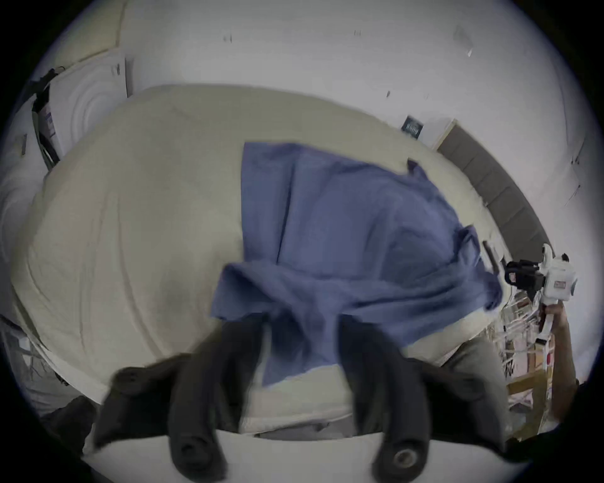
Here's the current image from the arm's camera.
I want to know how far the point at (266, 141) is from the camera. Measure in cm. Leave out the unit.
31.7

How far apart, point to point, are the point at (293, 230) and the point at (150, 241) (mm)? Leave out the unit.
175

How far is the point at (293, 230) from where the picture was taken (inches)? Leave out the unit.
8.5

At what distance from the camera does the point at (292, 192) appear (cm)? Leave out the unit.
24.7

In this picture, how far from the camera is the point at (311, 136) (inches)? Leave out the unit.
15.0

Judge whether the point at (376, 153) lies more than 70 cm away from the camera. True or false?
false

